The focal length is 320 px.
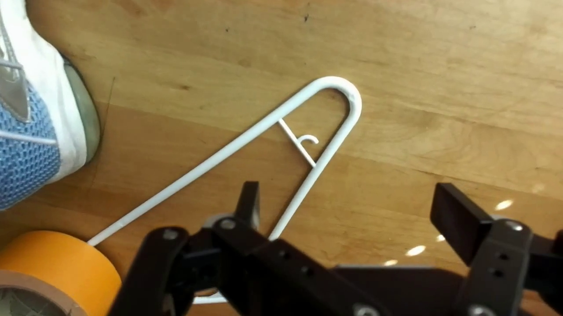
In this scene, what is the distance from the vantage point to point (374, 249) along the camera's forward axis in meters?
0.29

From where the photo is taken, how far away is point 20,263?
0.876 ft

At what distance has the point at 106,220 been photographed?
0.30m

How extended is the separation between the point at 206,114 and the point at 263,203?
9.0 cm

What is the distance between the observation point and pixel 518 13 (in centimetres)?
19.9

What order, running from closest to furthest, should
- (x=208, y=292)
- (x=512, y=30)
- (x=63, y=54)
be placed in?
(x=512, y=30) → (x=63, y=54) → (x=208, y=292)

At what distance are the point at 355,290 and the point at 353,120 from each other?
6.88 inches

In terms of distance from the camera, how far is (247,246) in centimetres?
10.0

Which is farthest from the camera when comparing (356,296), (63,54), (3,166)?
(63,54)

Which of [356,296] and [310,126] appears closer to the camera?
[356,296]

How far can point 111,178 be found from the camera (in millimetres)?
276

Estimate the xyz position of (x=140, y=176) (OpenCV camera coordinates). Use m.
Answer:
(-0.122, 0.014, 0.273)

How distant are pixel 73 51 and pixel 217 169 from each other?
0.431 ft

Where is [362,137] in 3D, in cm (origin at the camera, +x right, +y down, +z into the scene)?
(5.9, -1.6, 24.5)

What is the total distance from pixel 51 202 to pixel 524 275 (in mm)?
342

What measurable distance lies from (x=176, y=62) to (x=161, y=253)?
0.543 feet

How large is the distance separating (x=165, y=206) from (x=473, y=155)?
25.6 cm

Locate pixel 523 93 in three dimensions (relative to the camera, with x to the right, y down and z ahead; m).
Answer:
(0.164, -0.045, 0.222)

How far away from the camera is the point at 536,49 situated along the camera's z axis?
0.21 m

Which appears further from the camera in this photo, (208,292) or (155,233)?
(208,292)

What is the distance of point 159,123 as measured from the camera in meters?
0.25

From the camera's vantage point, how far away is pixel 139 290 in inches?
3.29

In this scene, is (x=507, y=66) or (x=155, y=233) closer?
(x=155, y=233)
